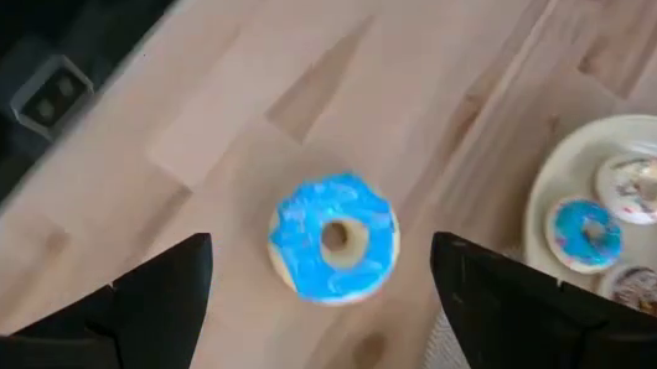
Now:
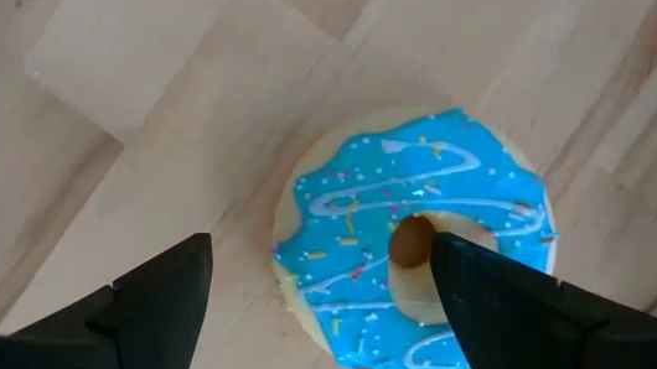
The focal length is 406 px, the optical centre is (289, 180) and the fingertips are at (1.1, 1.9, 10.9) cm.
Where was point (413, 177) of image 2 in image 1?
[329, 202]
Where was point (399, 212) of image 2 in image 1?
[323, 217]
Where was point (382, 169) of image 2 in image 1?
[315, 198]
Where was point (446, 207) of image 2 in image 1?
[345, 216]
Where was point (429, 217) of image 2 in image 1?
[338, 220]
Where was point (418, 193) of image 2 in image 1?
[331, 210]
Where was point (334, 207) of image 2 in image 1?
[294, 215]
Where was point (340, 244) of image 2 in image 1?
[297, 232]
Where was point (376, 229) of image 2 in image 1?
[314, 225]
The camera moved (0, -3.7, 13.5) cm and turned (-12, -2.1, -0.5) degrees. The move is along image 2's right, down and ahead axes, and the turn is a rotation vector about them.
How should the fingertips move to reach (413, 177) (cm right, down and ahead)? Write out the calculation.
In image 1: (329, 202)
Lens distortion: small
Corrected for the turn = (329, 202) rotated by (12, 2.1, 0.5) degrees = (345, 117)
Parallax in x = 345 − 413 = -68 px
Pixels from centre = 345 − 289 = 56 px
Depth = (focal length × move right − pixels from centre × move ahead) / parallax = (406 × 0 − 56 × 13.5) / (-68) = (0 − 756) / (-68) = -756 / (-68) = 11.1 cm
Right of the camera = (x − centre x) × depth / focal length = (413 − 289) × 11.1 / 406 = 3.4 cm
Down from the camera = (y − centre y) × depth / focal length = (177 − 180) × 11.1 / 406 = -0.1 cm
Offset = (right, down, depth) − fingertips = (3.4, -0.1, 11.1) − (1.1, 1.9, 10.9) = (2.3, -2.0, 0.2) cm
Is that point where the fingertips would close? maybe
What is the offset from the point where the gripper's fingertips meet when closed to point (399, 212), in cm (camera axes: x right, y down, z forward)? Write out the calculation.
In image 1: (323, 217)
Lens distortion: small
Corrected for the turn = (323, 217) rotated by (12, 2.1, 0.5) degrees = (338, 132)
Parallax in y = 132 − 212 = -80 px
Pixels from centre = 132 − 180 = -48 px
Depth = (focal length × move down − pixels from centre × move ahead) / parallax = (406 × (-3.7) − (-48) × 13.5) / (-80) = (-1502.2 − (-648)) / (-80) = -854.2 / (-80) = 10.7 cm
Right of the camera = (x − centre x) × depth / focal length = (399 − 289) × 10.7 / 406 = 2.9 cm
Down from the camera = (y − centre y) × depth / focal length = (212 − 180) × 10.7 / 406 = 0.8 cm
Offset = (right, down, depth) − fingertips = (2.9, 0.8, 10.7) − (1.1, 1.9, 10.9) = (1.8, -1.1, -0.2) cm
Is that point where the fingertips would close? maybe
